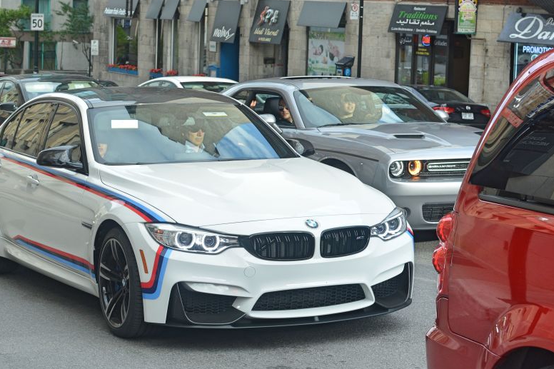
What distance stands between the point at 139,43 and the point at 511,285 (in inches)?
1834

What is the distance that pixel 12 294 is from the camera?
30.3 feet

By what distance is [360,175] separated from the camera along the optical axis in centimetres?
1163

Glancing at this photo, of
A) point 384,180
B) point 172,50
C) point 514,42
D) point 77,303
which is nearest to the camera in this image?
point 77,303

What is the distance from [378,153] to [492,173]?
23.4 ft

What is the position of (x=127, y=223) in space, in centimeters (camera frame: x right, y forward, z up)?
(-94, 738, -24)

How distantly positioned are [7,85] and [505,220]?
672 inches

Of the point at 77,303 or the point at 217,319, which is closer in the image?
the point at 217,319

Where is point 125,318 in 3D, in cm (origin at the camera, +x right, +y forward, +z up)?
(-96, 748, -85)

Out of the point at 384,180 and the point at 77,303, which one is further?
the point at 384,180

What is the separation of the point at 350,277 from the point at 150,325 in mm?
1281

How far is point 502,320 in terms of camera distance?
163 inches

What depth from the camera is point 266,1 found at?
4128 centimetres

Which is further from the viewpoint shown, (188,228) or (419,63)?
(419,63)

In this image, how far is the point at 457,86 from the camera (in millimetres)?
34559

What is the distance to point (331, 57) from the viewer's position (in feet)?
126

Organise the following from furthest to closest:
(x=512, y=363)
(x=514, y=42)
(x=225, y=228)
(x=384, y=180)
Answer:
(x=514, y=42) → (x=384, y=180) → (x=225, y=228) → (x=512, y=363)

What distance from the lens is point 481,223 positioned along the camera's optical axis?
434cm

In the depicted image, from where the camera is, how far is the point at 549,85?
424 centimetres

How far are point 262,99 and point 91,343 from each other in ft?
21.1

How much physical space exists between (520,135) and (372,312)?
3.44 meters

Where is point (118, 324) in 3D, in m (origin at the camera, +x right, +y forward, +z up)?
(-1.02, 7.61, -0.90)

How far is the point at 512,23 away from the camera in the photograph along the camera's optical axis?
1236 inches
